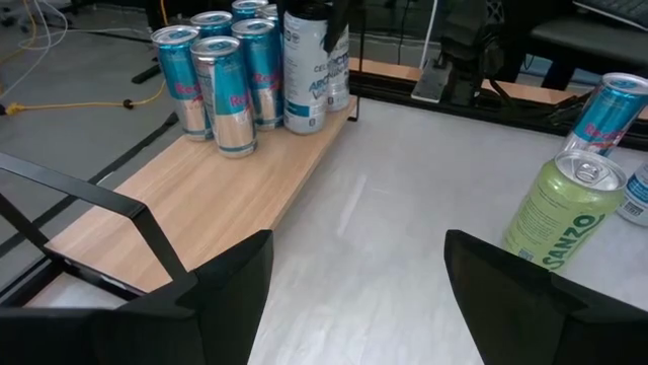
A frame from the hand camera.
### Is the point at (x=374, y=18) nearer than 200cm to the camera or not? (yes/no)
no

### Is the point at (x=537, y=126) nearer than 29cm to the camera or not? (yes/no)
no

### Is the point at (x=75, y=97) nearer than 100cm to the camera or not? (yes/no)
no

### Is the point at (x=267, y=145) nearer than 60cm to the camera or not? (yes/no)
yes

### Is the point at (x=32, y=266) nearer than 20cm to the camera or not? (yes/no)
no

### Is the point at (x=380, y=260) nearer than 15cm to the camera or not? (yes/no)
no

